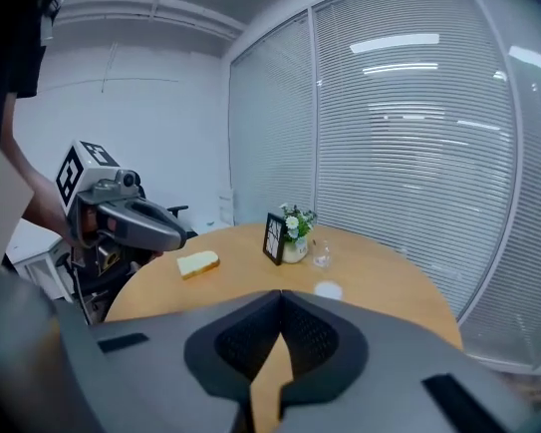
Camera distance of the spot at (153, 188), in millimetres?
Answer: 1375mm
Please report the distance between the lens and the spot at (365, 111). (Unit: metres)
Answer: 0.617m
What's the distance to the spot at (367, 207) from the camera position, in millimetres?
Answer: 734mm
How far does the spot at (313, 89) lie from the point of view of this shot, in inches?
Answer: 30.9in
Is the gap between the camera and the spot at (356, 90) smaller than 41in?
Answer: yes
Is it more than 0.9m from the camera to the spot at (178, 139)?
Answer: yes
